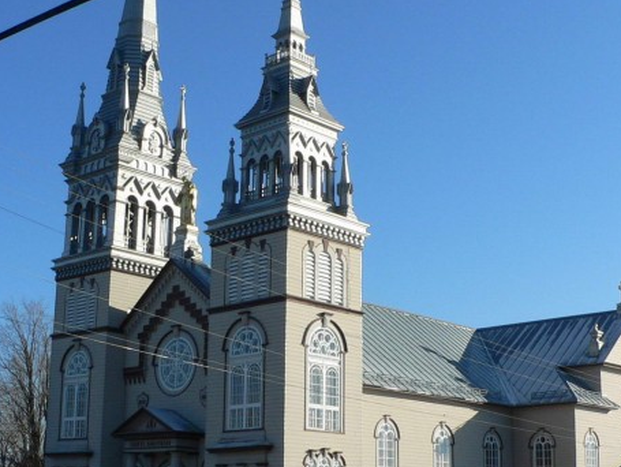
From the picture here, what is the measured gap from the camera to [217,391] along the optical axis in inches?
1723

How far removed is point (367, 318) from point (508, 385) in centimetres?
845

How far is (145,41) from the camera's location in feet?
180

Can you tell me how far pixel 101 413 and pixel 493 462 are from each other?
18.0 m

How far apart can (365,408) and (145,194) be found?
15.6 m

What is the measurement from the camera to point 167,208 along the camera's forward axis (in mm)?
53490

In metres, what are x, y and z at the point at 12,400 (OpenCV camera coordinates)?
(-17.80, 10.00, 66.32)

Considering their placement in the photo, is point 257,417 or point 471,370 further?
point 471,370

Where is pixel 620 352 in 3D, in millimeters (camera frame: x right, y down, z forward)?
(15432, 5950, 54581)

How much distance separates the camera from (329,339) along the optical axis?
4352 centimetres

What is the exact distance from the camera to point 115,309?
50.4 meters

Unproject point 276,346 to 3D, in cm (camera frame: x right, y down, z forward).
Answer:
(-130, 428, 4194)

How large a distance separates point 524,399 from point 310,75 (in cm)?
1873

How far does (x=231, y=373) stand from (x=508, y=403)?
50.3ft

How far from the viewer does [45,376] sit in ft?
218

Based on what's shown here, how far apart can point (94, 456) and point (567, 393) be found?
70.5 feet

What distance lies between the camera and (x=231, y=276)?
44.7 meters

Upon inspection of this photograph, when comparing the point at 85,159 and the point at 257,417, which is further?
the point at 85,159

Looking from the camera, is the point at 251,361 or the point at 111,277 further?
the point at 111,277

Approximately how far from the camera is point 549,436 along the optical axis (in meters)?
50.7

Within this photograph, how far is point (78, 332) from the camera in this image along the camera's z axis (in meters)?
51.2
